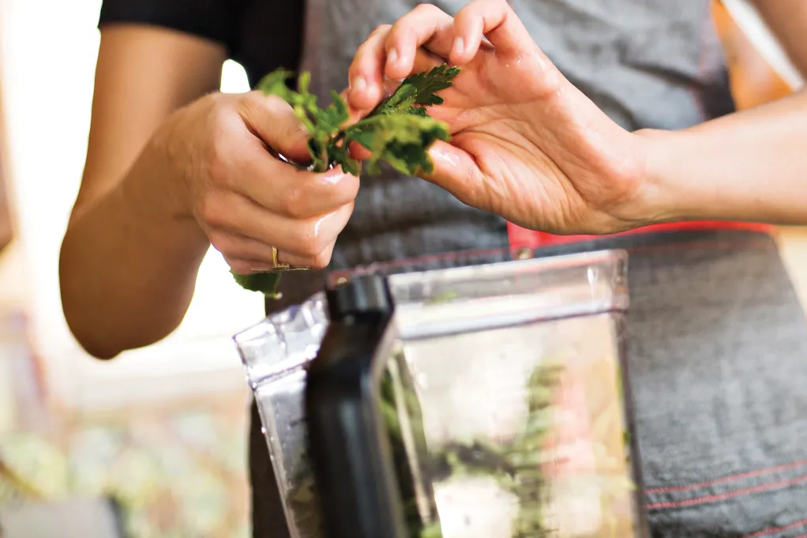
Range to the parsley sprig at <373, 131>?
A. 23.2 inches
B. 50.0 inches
A. 23.2 inches

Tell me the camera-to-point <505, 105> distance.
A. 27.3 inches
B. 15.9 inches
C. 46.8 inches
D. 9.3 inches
A. 27.3 inches

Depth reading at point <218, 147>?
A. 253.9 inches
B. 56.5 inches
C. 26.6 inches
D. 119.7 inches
C. 26.6 inches

